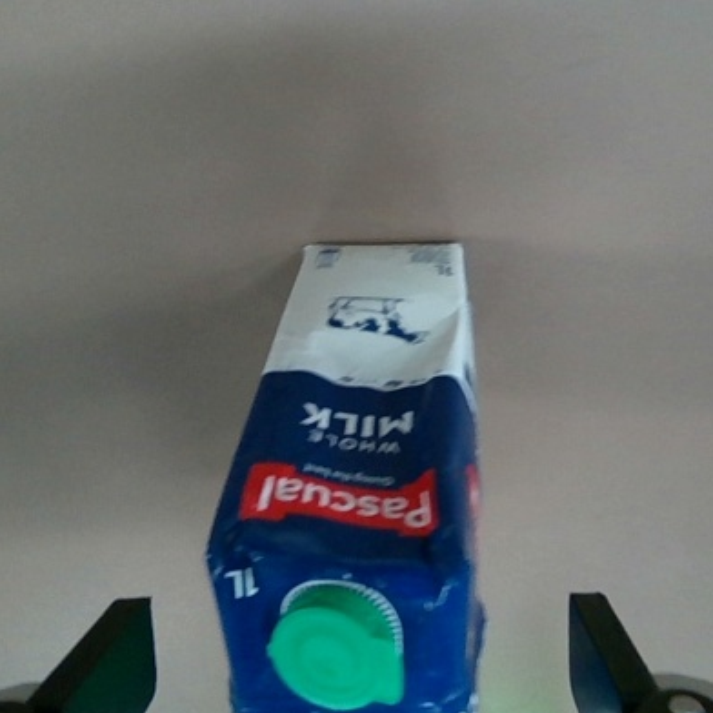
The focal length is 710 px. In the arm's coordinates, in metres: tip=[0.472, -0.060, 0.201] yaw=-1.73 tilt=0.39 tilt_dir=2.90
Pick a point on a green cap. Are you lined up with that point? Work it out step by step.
Green cap: pixel (337, 642)
Going straight down, the gripper lands at: (369, 529)
Error right in the image ≈ -0.006 m
Error up in the image ≈ -0.013 m
Image right, in the arm's axes = (cos(yaw), sin(yaw)) = (cos(-1.73), sin(-1.73)) = (-0.159, -0.987)
Image up, in the arm's axes = (-sin(yaw), cos(yaw)) = (0.987, -0.159)
Move = error right · image right + error up · image up = -0.006 · (-0.159, -0.987) + (-0.013) · (0.987, -0.159) = (-0.012, 0.008) m
New position = tip + move = (0.472, -0.060) + (-0.012, 0.008) = (0.460, -0.052) m
Length of the move = √((-0.012)² + 0.008²) = 0.014 m
Lined up (within 0.02 m)? 0.014 < 0.02, so yes
